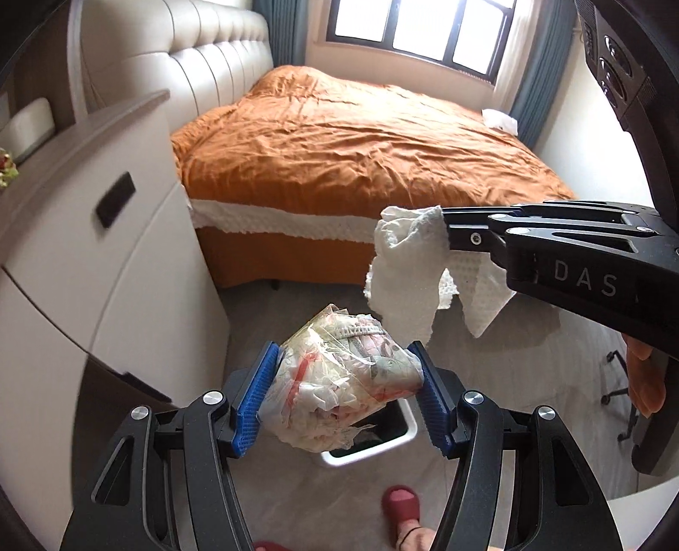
Which is further off, the surface at (x=332, y=328) or the white trash bin @ (x=398, y=440)? The white trash bin @ (x=398, y=440).
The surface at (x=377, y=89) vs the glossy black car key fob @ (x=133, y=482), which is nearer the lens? I'd need a view that shows the glossy black car key fob, and this one doesn't.
